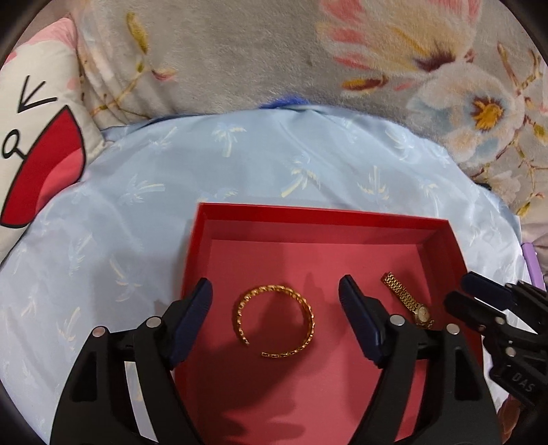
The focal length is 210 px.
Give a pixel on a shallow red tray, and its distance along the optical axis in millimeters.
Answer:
(308, 214), 157 millimeters

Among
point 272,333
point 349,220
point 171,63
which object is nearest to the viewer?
point 272,333

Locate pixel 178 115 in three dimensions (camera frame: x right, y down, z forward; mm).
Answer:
(-141, -157, 259)

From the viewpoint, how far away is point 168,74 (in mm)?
203

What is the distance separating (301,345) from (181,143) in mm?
248

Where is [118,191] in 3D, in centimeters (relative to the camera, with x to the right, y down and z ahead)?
(-16.4, -3.3, 17.6)

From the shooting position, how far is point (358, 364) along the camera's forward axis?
13.3cm

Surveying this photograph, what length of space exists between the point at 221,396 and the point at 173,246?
131mm

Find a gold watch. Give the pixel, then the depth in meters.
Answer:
(408, 301), 0.162 meters

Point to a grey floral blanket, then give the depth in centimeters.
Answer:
(240, 51), 18.4 centimeters

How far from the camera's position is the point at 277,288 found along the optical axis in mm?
161

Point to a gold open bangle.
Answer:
(276, 322)

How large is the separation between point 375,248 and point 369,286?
42 millimetres

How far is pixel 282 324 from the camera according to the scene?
0.148 m

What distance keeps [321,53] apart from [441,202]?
0.772 ft

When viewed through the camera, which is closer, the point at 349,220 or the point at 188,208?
the point at 349,220

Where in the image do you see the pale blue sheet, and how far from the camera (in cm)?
(120, 205), 17.2 cm

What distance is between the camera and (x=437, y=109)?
0.622ft

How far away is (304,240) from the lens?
0.186 m

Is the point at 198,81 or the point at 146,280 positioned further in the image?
the point at 198,81

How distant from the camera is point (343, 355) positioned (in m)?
0.137

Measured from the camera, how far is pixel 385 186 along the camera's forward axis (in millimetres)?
212

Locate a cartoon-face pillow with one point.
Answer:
(34, 137)
